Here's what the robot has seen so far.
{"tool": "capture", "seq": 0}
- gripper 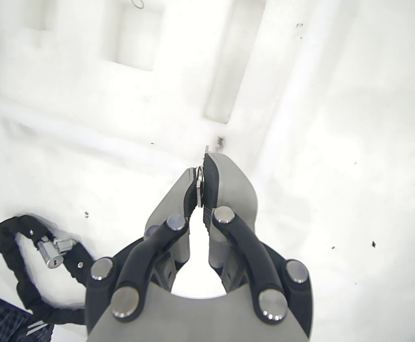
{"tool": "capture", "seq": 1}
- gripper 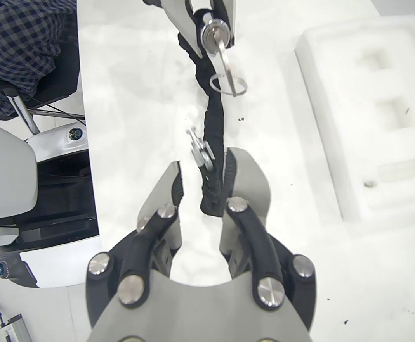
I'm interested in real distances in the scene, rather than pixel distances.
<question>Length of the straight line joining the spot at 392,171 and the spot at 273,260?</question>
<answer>The direct distance between the spot at 392,171 and the spot at 273,260 works out to 30.9 cm.</answer>
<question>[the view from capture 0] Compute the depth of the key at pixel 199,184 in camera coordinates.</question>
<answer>The key at pixel 199,184 lies at roughly 11.6 cm from the camera.</answer>
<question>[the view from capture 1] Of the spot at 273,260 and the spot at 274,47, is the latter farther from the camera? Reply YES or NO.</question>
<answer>YES.</answer>
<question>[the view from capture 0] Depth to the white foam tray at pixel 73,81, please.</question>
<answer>The distance from the camera to the white foam tray at pixel 73,81 comes out to 17.5 cm.</answer>
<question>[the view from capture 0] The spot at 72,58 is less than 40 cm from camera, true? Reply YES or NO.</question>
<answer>YES.</answer>
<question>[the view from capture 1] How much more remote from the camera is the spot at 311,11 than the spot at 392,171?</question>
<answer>From the camera, the spot at 311,11 is more distant than the spot at 392,171 by 7.0 cm.</answer>
